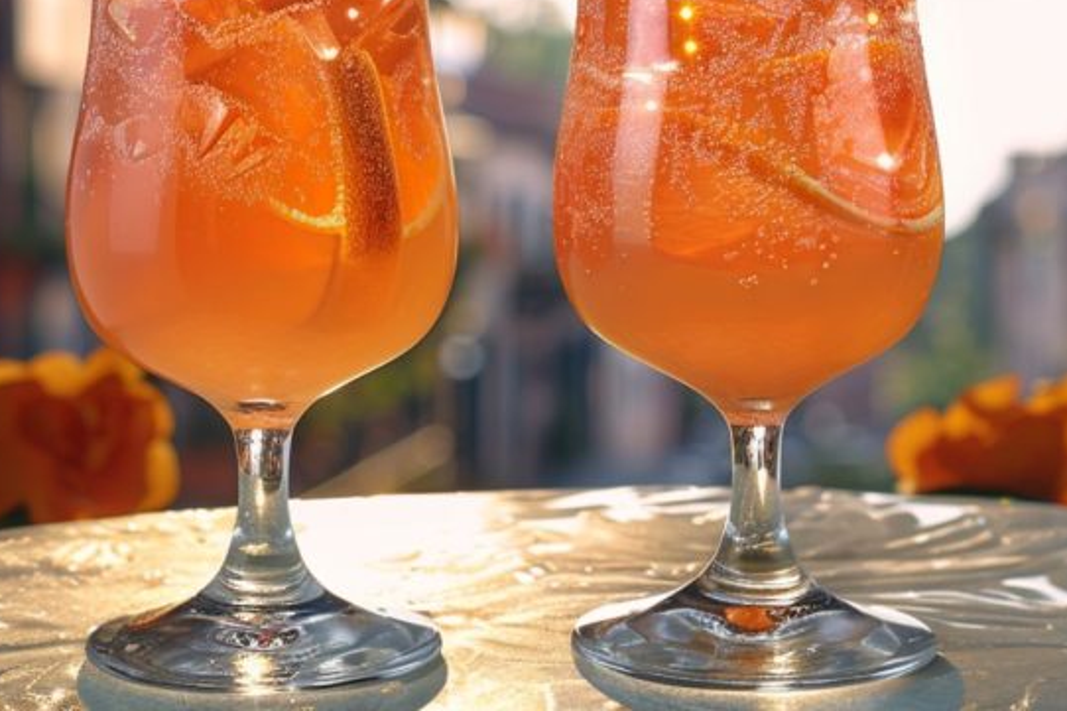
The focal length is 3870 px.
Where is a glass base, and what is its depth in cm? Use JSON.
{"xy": [754, 643], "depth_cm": 84.8}
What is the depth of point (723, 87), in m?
0.852
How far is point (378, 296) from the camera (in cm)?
86.3
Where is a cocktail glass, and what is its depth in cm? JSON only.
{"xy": [749, 168], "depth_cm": 85.0}
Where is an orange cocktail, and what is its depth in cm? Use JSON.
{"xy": [262, 156], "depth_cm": 85.5}
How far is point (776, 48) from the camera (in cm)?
85.3
